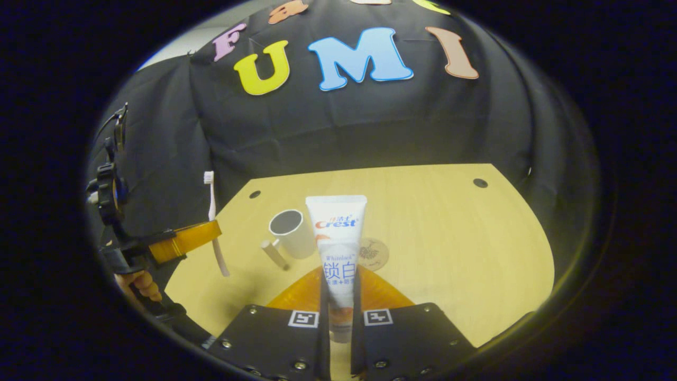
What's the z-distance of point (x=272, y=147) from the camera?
approx. 31.4 in
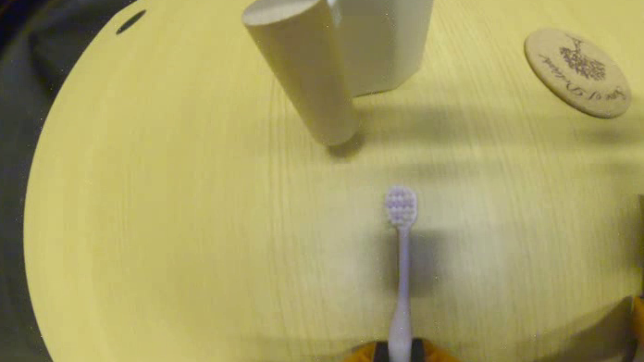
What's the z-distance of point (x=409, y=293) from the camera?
approx. 5.1 in
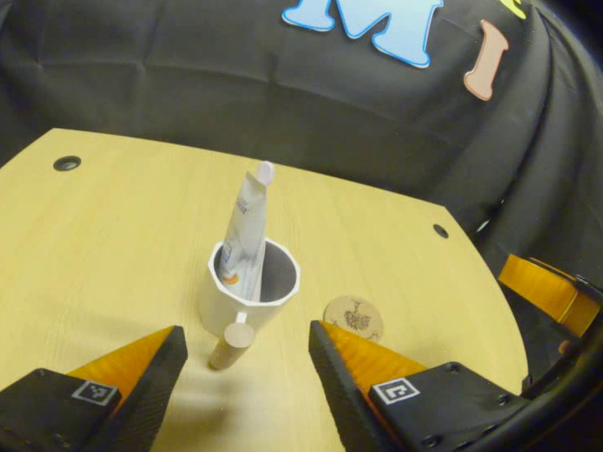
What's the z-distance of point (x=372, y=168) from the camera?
approx. 29.1 in
